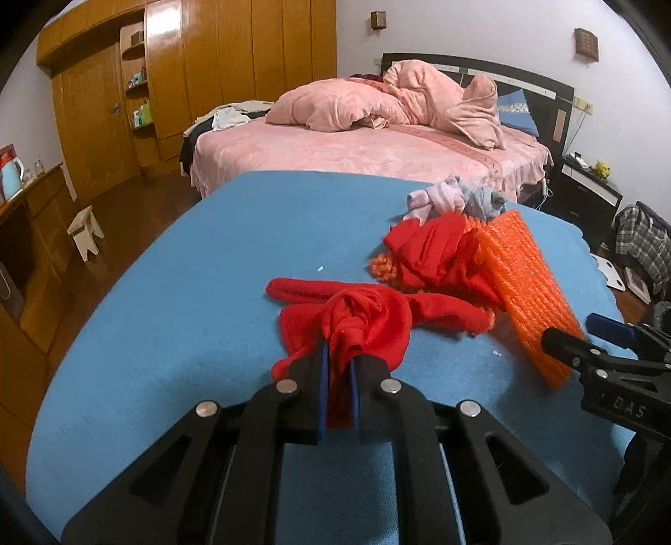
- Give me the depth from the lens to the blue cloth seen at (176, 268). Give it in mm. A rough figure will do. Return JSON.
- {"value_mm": 218}
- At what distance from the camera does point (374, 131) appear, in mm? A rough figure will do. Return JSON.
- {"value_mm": 826}
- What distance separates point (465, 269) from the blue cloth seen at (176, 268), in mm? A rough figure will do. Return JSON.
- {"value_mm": 250}
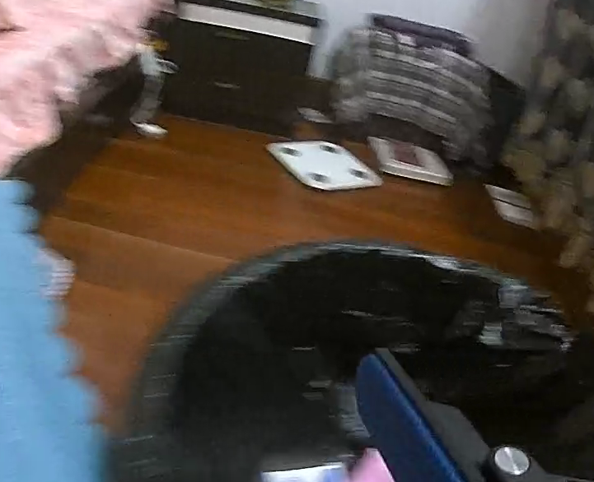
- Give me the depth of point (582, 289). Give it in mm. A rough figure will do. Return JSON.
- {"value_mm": 1594}
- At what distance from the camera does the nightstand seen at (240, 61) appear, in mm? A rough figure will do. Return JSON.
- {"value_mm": 1686}
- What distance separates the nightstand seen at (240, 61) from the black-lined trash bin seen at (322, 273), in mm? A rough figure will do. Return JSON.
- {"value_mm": 1467}
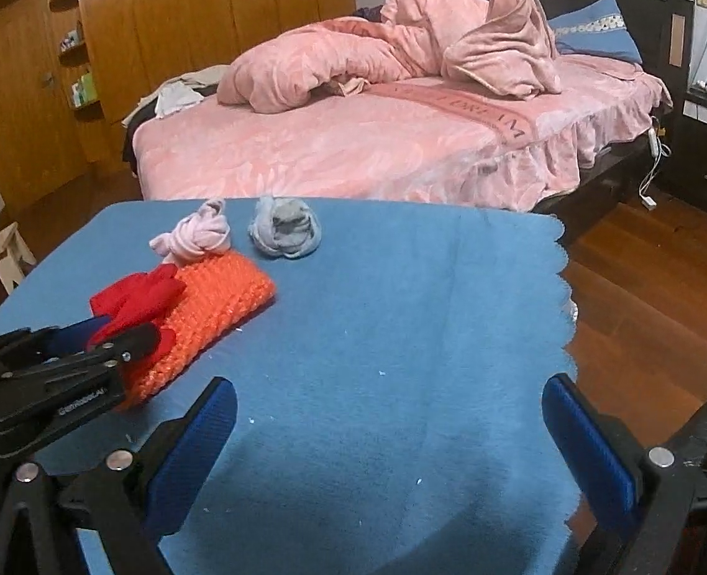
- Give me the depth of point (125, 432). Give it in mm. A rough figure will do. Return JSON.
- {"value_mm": 193}
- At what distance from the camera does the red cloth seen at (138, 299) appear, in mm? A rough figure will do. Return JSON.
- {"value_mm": 235}
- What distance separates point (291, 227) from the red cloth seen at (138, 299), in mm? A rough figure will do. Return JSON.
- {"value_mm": 127}
